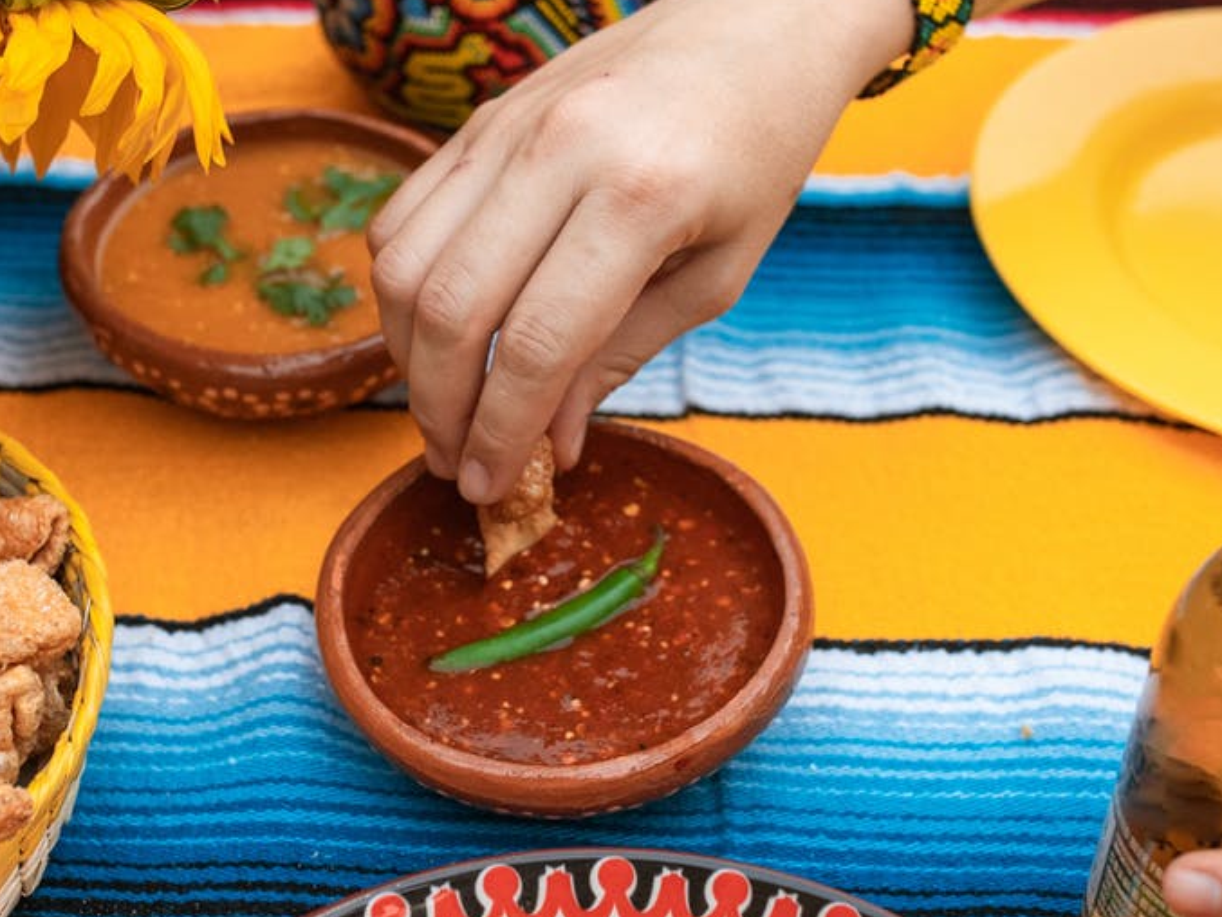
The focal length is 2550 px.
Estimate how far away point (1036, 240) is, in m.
0.816
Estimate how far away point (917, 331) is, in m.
0.818
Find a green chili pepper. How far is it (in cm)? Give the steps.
Pixel: (562, 618)
Endpoints: (437, 672), (663, 553)
Size in pixels = √((663 − 437)² + (672 − 553)²) = 255 px
Actual size ≈ 6.9 cm
Depth = focal length × actual size ÷ size in pixels = 2550 × 6.9 ÷ 255 = 69.0 cm
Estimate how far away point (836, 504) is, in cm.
76.3
